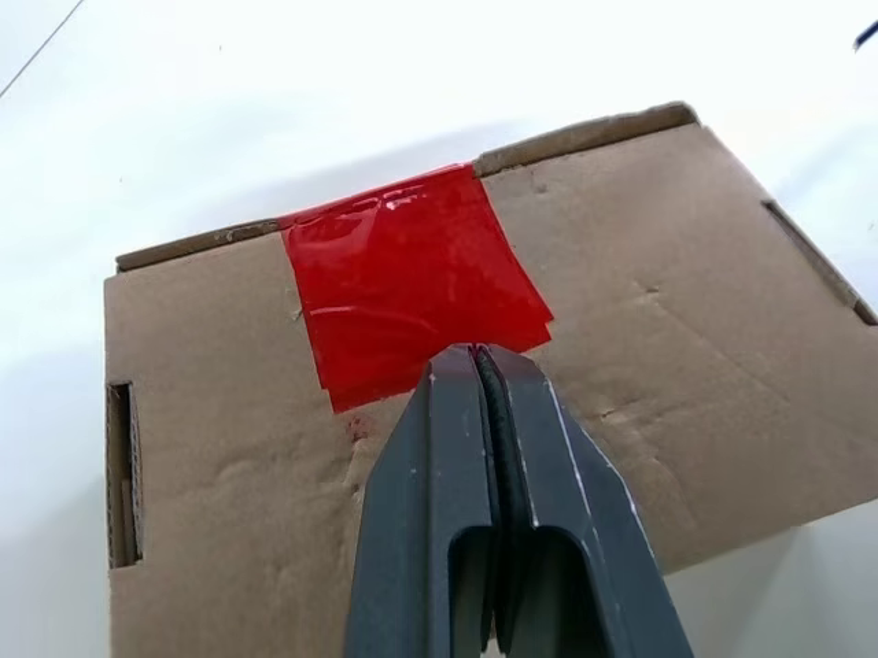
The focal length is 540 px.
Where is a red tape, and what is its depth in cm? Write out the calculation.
Location: (405, 274)
Opposite edges: (305, 318), (512, 251)
Span in pixels = sqrt((512 - 305)^2 + (318 - 251)^2) = 218 px
Real span ≈ 4.7 cm
Distance = focal length * real span / span in pixels = 540 * 4.7 / 218 = 11.6 cm
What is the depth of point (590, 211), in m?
0.126
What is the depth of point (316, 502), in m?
0.093
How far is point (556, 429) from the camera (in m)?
0.069
